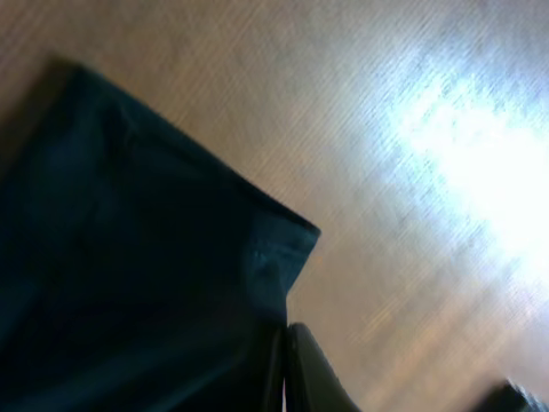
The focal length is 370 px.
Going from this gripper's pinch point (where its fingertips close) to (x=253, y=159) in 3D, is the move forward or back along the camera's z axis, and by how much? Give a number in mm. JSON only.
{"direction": "forward", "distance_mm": 74}

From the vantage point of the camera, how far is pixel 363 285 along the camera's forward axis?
0.207 m

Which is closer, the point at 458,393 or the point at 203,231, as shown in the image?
the point at 203,231

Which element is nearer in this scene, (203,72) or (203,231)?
(203,72)

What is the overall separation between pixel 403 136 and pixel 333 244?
6.4 cm

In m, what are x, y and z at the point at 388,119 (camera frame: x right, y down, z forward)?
(0.054, -0.041, 0.174)

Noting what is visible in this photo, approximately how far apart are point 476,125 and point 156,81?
0.504ft

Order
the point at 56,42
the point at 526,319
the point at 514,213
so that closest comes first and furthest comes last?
1. the point at 56,42
2. the point at 514,213
3. the point at 526,319

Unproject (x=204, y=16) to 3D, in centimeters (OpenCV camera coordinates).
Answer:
(-2.7, -7.3, 14.4)

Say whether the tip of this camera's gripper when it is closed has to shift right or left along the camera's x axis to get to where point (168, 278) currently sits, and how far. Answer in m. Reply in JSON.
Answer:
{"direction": "left", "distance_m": 0.052}

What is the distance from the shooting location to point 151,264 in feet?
0.569

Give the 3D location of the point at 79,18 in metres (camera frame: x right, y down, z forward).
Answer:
(-0.071, -0.069, 0.136)

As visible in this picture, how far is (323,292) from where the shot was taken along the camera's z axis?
0.203 metres

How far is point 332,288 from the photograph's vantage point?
204 mm

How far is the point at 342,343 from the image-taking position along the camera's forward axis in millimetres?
220

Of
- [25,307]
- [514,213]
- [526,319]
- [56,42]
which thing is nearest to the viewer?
[56,42]

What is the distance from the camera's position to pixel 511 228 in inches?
8.41

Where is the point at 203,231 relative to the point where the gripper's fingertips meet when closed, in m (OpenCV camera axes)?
(-0.035, -0.023, 0.078)

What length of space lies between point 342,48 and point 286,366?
133mm

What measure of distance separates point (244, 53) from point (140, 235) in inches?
3.57

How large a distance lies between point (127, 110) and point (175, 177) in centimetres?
3.3

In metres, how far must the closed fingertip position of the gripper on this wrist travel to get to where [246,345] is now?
0.110

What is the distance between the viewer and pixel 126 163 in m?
0.156

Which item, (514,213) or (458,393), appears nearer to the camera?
(514,213)

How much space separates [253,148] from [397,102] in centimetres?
7.1

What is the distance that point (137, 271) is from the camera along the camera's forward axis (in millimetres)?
173

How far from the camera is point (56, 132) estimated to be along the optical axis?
145mm
